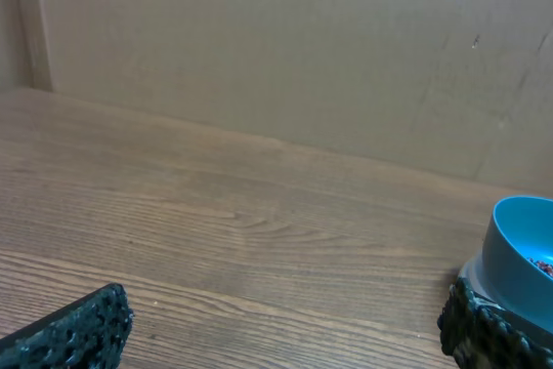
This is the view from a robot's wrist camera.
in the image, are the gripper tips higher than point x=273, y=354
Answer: Yes.
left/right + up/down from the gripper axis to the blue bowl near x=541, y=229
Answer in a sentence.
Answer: Shift 0.268 meters to the right and 0.126 meters down.
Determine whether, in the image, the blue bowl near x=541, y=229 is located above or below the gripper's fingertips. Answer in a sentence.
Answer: The blue bowl near x=541, y=229 appears above the gripper's fingertips in the image.
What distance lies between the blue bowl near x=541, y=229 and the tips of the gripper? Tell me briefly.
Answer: Close to 0.373 meters.
